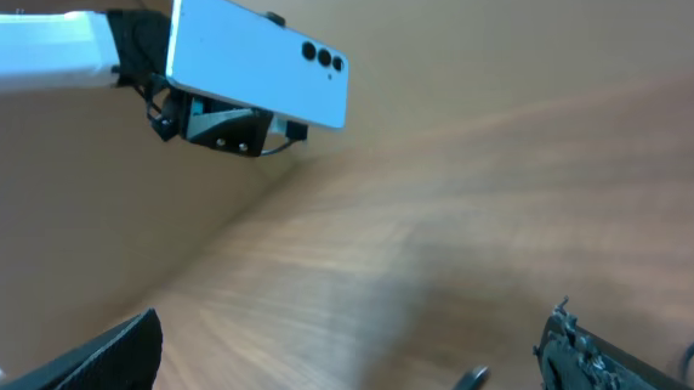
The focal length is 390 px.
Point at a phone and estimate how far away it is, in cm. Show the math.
Position in the image: (246, 62)
Edge pixels: (170, 32), (347, 83)
Size in the image = sqrt((347 - 170)**2 + (83 - 32)**2) = 184 px
True size ~ 14.1 cm
Depth = focal length * true size / size in the image = 390 * 14.1 / 184 = 29.9 cm
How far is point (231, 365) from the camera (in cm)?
47.0
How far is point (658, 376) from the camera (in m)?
0.065
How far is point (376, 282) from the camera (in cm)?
45.3
